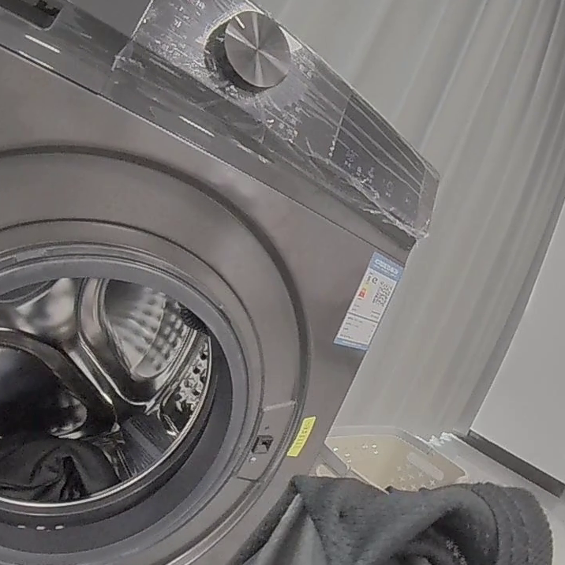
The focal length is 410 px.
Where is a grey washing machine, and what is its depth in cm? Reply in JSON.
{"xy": [108, 232], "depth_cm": 26.9}
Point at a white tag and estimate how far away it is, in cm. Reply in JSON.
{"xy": [382, 274], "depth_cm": 46.7}
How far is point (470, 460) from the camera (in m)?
2.140
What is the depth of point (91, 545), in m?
0.324
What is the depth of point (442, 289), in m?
1.661
